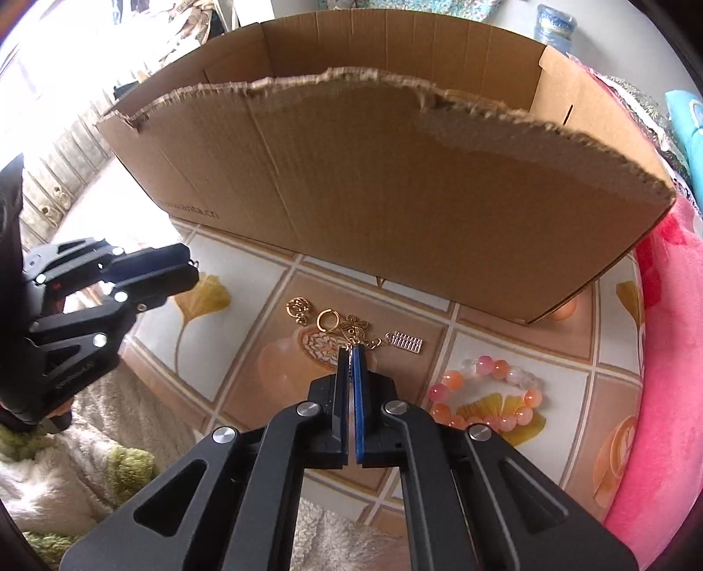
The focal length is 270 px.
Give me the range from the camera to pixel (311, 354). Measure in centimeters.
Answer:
13.7 centimeters.
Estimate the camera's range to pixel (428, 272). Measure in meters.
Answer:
0.125 meters.
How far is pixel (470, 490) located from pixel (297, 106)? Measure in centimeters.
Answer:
11.9 centimeters.
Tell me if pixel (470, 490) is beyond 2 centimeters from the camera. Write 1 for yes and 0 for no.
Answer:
1
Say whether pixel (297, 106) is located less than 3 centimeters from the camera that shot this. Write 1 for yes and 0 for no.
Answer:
0
